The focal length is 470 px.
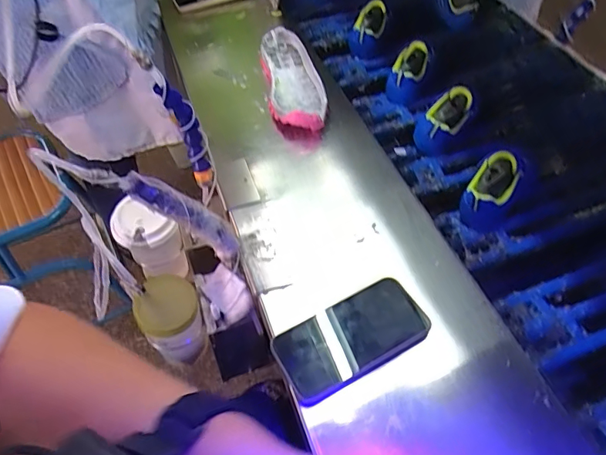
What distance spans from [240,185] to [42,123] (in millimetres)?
487

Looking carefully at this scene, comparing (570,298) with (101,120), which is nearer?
(570,298)

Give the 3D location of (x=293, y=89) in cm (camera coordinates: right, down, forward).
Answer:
(-1.6, -23.4, 79.0)

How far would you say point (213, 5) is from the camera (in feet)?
3.490

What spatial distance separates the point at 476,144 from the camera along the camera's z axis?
75.7 cm

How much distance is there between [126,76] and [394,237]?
23.34 inches

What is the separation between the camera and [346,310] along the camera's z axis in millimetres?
517

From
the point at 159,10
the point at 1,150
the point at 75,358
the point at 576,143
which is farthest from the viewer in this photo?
the point at 1,150

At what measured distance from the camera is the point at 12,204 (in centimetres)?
120.0

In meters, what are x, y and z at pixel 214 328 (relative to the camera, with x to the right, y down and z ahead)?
(-0.111, 0.128, 0.589)

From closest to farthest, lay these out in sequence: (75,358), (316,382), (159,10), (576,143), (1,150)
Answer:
(75,358) < (316,382) < (576,143) < (159,10) < (1,150)

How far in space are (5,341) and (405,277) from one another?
41.5 cm

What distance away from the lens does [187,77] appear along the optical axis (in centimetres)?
109.0

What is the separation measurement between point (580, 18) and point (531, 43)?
0.264 m

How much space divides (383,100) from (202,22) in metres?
0.530

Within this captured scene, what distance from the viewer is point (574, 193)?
2.244ft

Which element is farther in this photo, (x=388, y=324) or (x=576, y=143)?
(x=576, y=143)

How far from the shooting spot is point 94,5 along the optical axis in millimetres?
747

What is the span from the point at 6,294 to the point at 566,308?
58.7 centimetres

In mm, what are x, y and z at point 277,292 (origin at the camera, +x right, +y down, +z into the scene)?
(-30, 76, 544)

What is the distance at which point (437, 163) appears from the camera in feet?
2.403

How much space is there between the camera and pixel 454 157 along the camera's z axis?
2.433ft

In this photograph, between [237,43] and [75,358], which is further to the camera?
[237,43]
